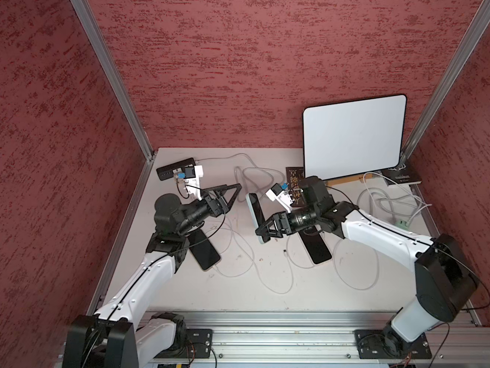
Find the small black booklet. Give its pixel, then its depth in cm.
(405, 174), 115.1 cm
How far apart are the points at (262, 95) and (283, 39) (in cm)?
22.5
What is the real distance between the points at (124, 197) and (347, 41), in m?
1.00
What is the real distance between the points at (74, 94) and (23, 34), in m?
0.19
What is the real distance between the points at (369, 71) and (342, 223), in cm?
63.3
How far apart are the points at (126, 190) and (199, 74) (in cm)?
54.6
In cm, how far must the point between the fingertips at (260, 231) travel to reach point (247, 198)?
10.5
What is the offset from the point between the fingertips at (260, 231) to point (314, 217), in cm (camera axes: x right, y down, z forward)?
14.4, -5.1, -6.9
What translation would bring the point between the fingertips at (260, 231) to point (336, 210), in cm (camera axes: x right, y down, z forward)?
18.4, -7.8, -12.9
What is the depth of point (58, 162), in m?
0.73
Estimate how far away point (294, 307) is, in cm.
81.9
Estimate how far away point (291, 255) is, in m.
0.93
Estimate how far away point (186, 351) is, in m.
0.73
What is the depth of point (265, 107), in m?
1.08
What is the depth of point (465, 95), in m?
0.92
